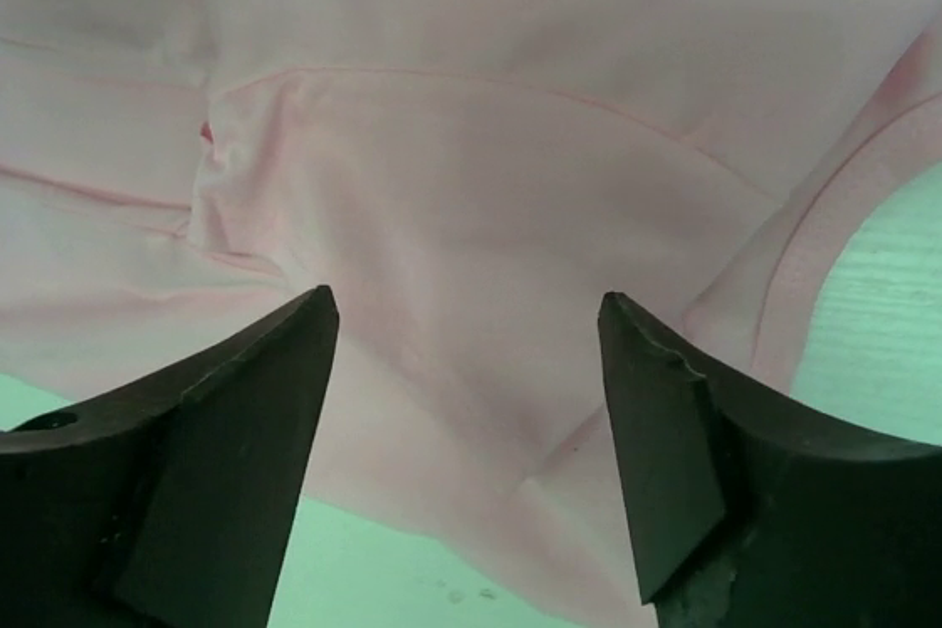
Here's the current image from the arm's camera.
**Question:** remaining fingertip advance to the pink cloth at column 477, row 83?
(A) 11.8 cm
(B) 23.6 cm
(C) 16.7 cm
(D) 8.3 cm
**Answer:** (D)

